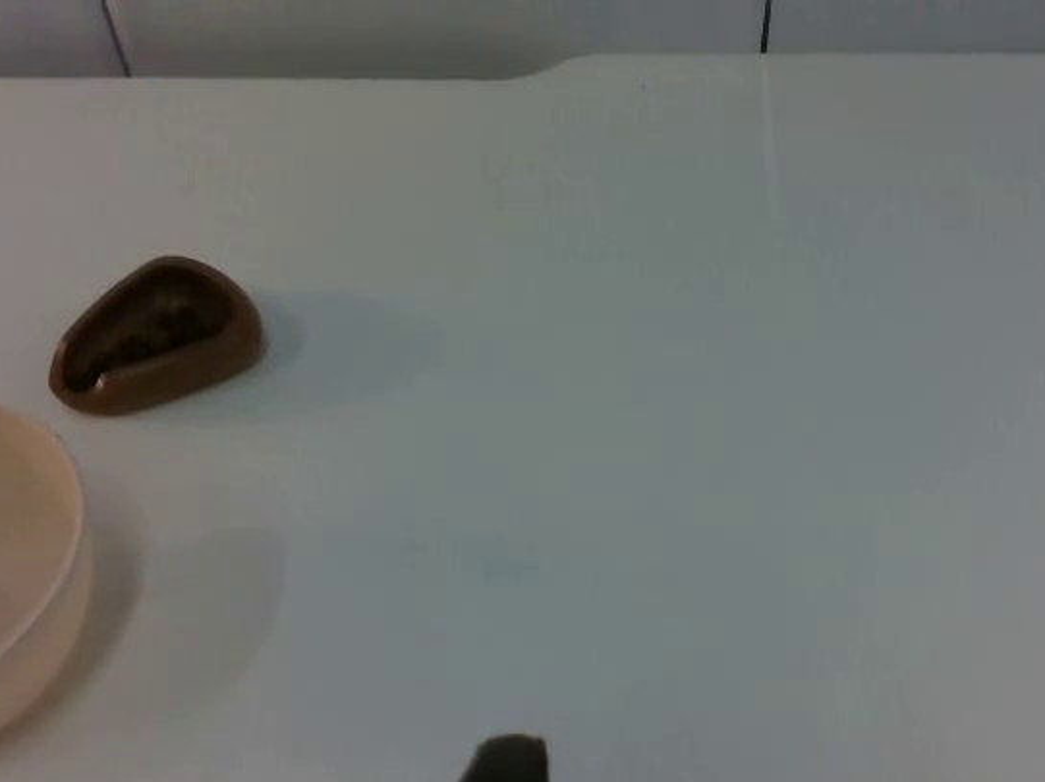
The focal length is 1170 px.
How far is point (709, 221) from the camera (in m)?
0.620
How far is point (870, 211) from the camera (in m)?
0.623
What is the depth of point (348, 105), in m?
0.695
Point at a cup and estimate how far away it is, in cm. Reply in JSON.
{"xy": [159, 338], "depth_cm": 52.9}
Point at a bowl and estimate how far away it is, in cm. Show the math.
Location: (22, 582)
Opposite edges: (38, 423), (38, 701)
Span in the image = 701 - 423 = 278 px
Actual span ≈ 10.3 cm
Distance = focal length * actual span / span in the image = 1170 * 10.3 / 278 = 43.3 cm
